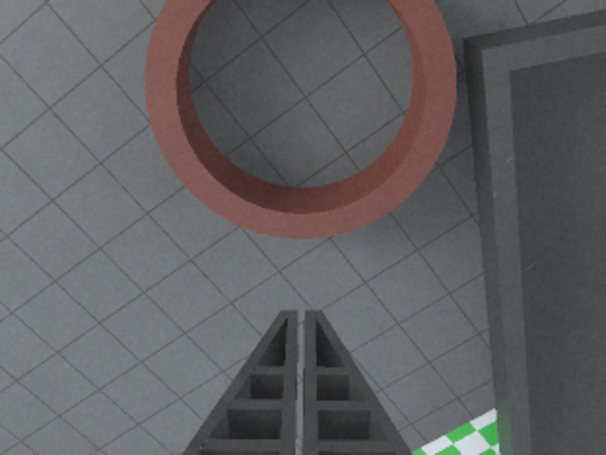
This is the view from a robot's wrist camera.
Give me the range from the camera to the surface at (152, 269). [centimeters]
23.9 cm

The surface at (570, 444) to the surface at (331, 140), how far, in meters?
0.180 m

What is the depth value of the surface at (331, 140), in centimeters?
21.7 cm

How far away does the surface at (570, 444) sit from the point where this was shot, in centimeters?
27.3 cm

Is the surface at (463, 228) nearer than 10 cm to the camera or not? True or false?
false

